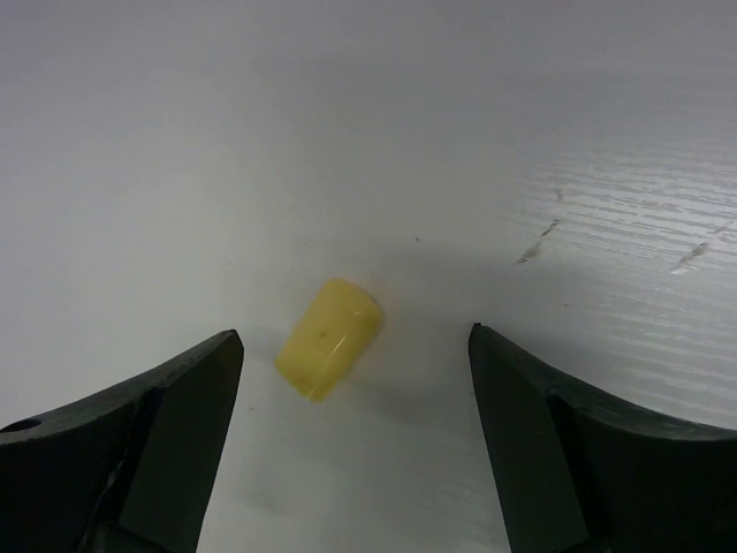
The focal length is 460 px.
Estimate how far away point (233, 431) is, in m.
0.186
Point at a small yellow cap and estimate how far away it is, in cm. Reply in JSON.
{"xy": [329, 338], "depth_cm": 15.5}
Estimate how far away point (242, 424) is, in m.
0.184
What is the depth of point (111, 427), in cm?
7.5
